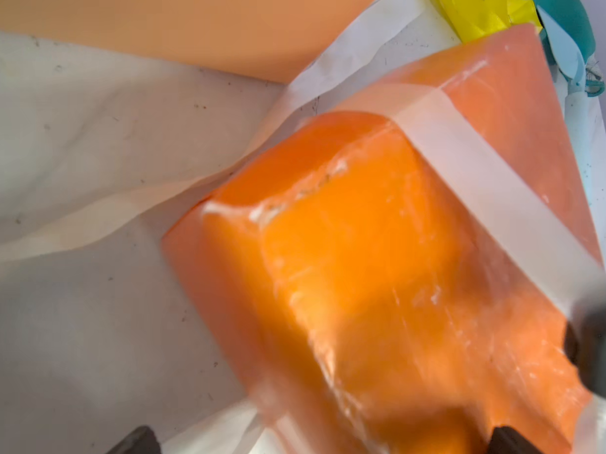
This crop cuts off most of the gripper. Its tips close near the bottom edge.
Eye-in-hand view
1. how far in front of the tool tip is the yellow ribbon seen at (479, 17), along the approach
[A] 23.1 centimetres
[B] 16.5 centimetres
[A] 23.1 centimetres
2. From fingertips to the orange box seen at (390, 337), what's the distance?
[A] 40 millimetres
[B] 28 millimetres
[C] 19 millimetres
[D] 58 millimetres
[A] 40 millimetres
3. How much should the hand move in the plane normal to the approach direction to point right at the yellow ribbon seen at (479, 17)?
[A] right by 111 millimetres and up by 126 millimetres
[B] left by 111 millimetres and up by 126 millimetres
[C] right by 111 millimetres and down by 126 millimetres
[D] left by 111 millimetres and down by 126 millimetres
[A] right by 111 millimetres and up by 126 millimetres
